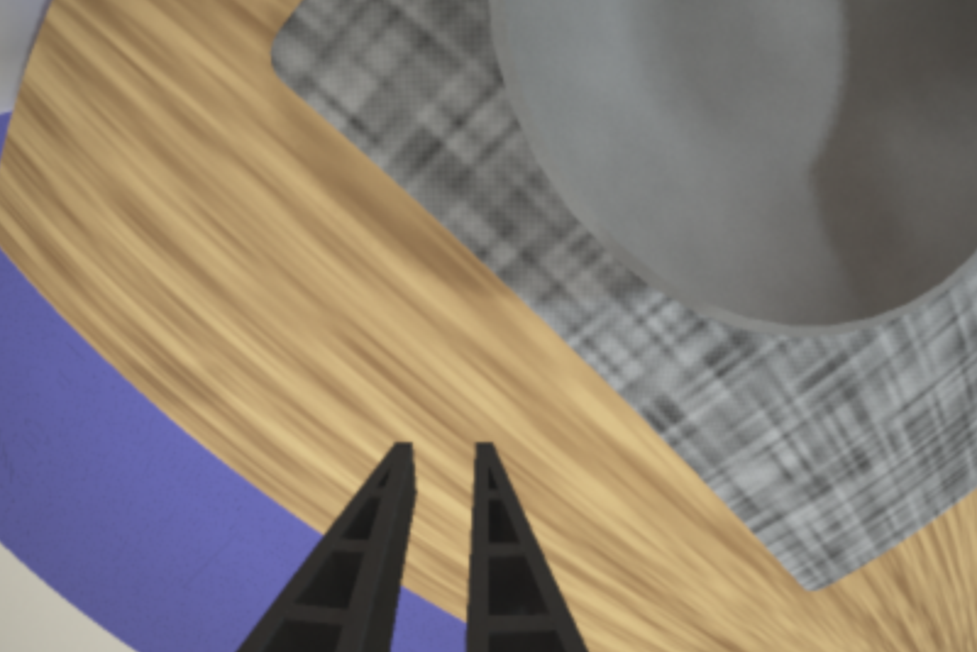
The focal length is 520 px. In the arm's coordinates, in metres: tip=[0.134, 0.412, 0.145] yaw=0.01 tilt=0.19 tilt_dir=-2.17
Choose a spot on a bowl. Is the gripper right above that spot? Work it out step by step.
Bowl: pixel (777, 101)
Spot straight below the gripper: (478, 342)
Offset right in the image ≈ 0.079 m
Offset up in the image ≈ 0.080 m
Image right, in the arm's axes = (cos(yaw), sin(yaw)) = (cos(0.01), sin(0.01)) = (1.000, 0.010)
Image up, in the arm's axes = (-sin(yaw), cos(yaw)) = (-0.010, 1.000)
Move = offset right × image right + offset up × image up = 0.079 × (1.000, 0.010) + 0.080 × (-0.010, 1.000) = (0.078, 0.081) m
New position = tip + move = (0.134, 0.412) + (0.078, 0.081) = (0.212, 0.493) m
Length of the move = √(0.078² + 0.081²) = 0.112 m
Lined up (within 0.02 m)? 0.112 ≥ 0.02, so no
